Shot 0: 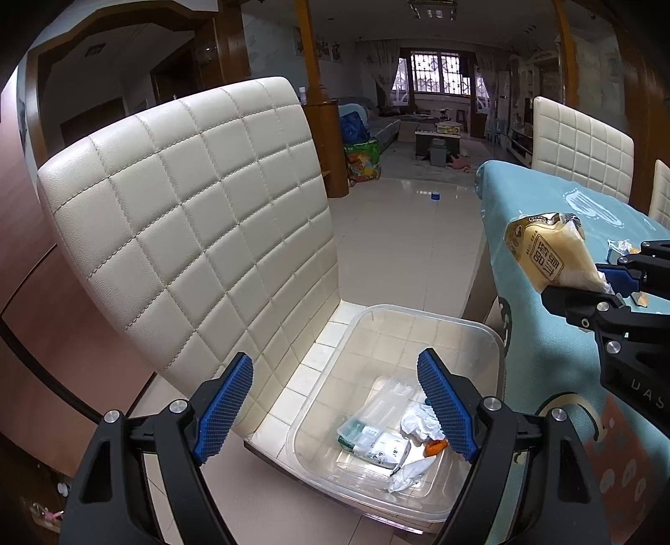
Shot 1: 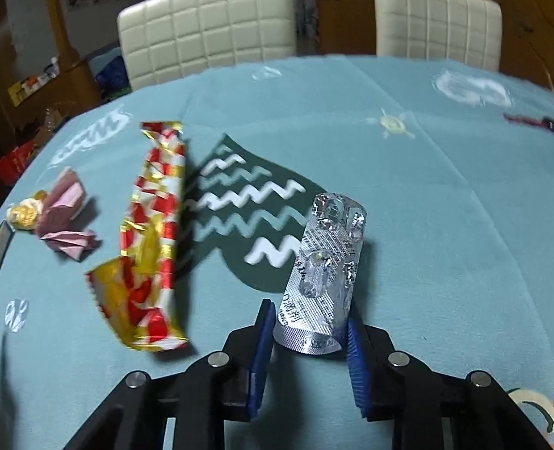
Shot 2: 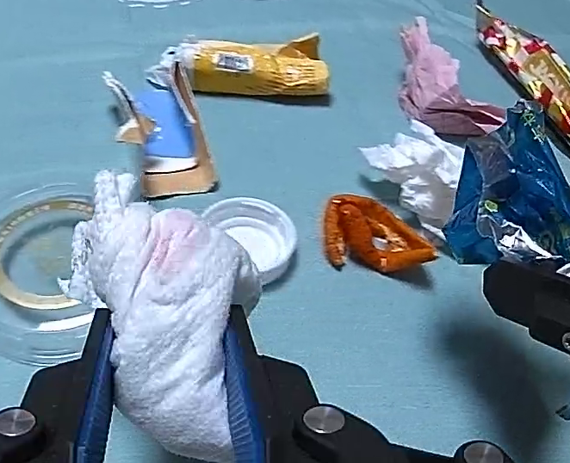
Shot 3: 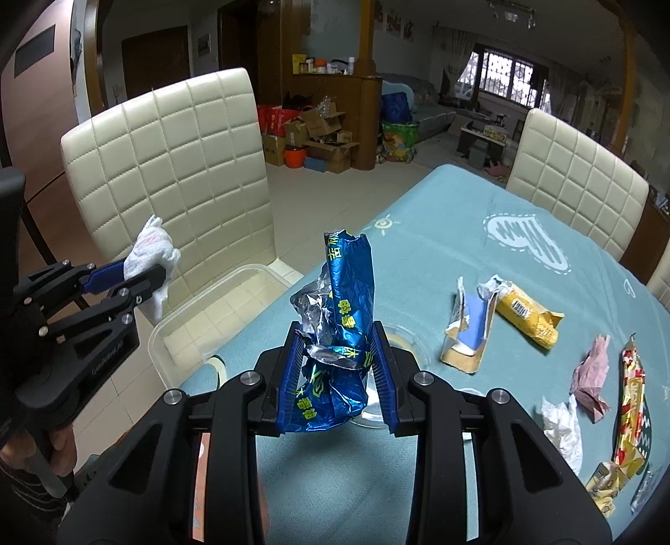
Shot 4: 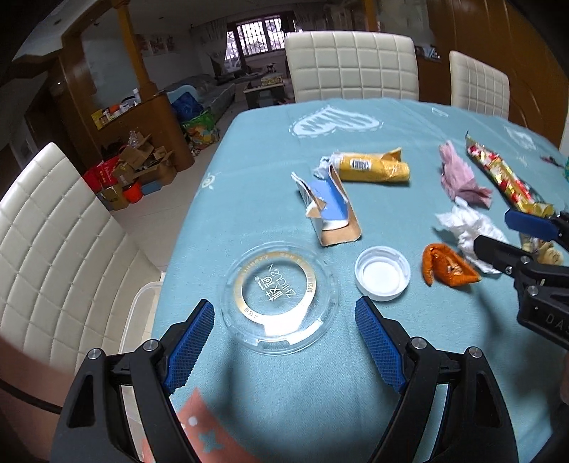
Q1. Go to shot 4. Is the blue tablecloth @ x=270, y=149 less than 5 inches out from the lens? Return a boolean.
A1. False

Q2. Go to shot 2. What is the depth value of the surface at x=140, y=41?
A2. About 13.1 inches

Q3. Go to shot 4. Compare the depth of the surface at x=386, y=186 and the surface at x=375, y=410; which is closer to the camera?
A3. The surface at x=375, y=410

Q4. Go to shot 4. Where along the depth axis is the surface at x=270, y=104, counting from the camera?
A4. About 104.2 inches

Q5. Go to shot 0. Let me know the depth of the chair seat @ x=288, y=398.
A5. About 18.0 inches

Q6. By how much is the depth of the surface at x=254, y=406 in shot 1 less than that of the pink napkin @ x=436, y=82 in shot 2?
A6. 8.4 inches

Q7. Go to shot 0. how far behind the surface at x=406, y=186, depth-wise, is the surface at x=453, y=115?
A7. About 79.0 inches

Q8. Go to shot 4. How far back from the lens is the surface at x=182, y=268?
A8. About 7.4 inches

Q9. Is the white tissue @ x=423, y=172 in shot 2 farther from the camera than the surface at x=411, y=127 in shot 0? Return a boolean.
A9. False

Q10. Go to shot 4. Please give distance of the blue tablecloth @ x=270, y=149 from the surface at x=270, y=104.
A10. About 116.7 inches

